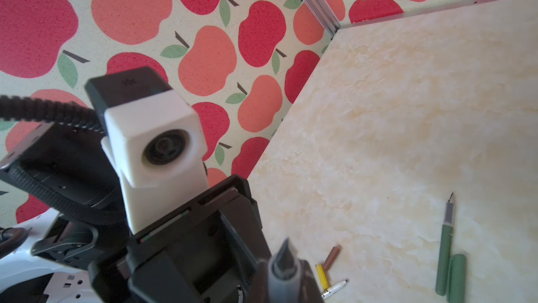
Using column numbers that increase to the right, is the column of the dark green pen cap at pixel column 458, row 259 the smaller number compared with the nib at pixel column 284, row 266?
no
Tapping the nib at pixel column 284, row 266 on its left side as the camera sees it: will that move the nib at pixel column 284, row 266 away from the dark green pen cap at pixel column 458, row 259?
no
